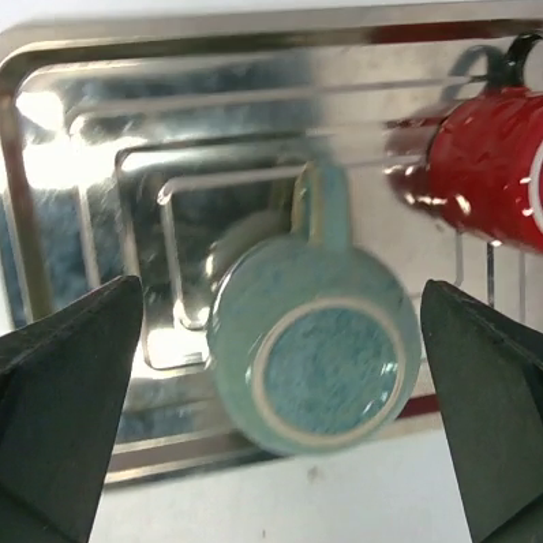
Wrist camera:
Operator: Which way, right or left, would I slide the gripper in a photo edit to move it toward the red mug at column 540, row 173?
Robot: right
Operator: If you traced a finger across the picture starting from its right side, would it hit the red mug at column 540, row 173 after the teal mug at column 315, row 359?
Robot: no
